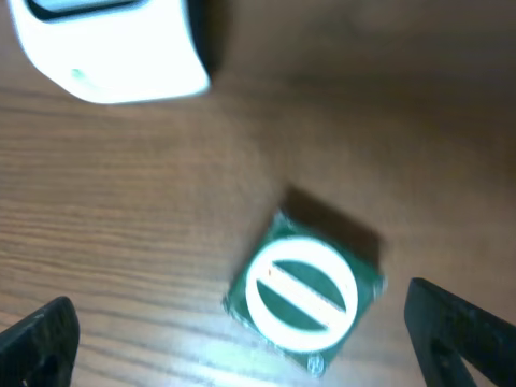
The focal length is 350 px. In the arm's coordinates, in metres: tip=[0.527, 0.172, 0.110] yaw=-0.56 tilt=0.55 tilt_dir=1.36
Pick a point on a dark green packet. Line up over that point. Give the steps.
Dark green packet: pixel (309, 285)
Spot straight below the gripper: (266, 274)
Gap right in the picture ≈ 0.022 m
Gap up in the picture ≈ -0.004 m
Picture right, in the arm's axes = (cos(yaw), sin(yaw)) = (cos(-0.56), sin(-0.56)) = (0.847, -0.531)
Picture up, in the arm's axes = (-sin(yaw), cos(yaw)) = (0.531, 0.847)
Move = gap right × picture right + gap up × picture up = 0.022 × (0.847, -0.531) + (-0.004) × (0.531, 0.847) = (0.017, -0.015) m
Goal = tip + move = (0.527, 0.172) + (0.017, -0.015) = (0.544, 0.157) m
Distance to move = √(0.017² + (-0.015)²) = 0.023 m
Lined up before moving (within 0.02 m)? 0.023 ≥ 0.02, so no
